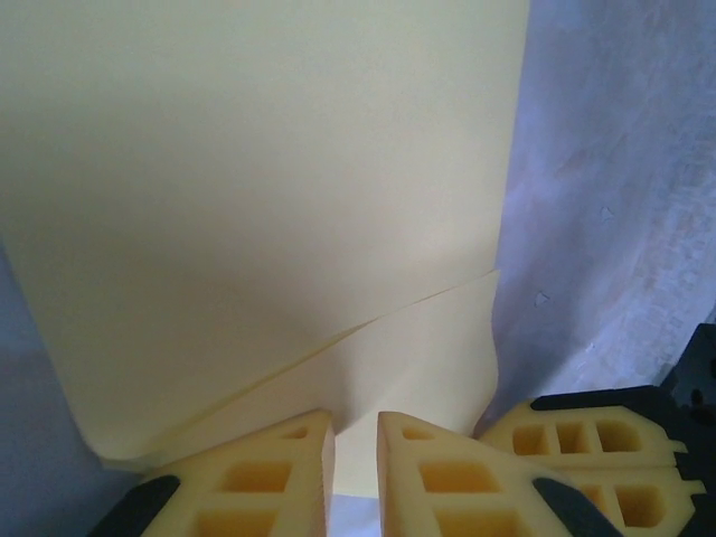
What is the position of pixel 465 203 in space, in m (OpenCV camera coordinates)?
(0.028, -0.017, 0.106)

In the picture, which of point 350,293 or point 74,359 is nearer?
point 74,359

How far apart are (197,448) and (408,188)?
6.2 cm

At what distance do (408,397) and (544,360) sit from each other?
0.286 ft

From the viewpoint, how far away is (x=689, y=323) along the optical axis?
0.426 metres

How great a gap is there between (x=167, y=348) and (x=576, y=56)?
0.129 metres

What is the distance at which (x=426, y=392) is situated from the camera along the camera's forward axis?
117 millimetres

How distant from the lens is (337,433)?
0.097 metres

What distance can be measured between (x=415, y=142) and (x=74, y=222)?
2.42 inches

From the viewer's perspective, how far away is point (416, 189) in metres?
0.092

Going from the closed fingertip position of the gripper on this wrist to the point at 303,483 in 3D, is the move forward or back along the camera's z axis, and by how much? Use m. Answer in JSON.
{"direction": "back", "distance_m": 0.031}

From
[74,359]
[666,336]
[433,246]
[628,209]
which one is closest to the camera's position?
[74,359]

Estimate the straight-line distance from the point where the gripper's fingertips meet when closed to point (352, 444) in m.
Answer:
0.010

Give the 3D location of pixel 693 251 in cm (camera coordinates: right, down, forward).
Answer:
(25.6, -1.6, 32.5)

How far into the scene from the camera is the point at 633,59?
15.0 cm

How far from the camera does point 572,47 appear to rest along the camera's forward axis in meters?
0.119

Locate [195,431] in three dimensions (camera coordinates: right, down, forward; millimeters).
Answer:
(-25, 26, 71)

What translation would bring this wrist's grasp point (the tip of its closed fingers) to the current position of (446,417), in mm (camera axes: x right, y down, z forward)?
(28, 9, 36)

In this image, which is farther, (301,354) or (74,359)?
(301,354)

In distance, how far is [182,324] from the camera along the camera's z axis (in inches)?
2.55

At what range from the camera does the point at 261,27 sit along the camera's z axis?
0.060 metres

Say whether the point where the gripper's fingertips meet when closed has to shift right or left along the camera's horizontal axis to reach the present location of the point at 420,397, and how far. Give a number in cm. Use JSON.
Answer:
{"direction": "right", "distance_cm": 1.7}

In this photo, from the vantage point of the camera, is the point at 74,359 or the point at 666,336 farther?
the point at 666,336

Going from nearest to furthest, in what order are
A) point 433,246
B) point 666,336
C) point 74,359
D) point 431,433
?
point 74,359 < point 431,433 < point 433,246 < point 666,336

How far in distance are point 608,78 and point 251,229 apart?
13.4cm

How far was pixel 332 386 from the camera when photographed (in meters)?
0.091
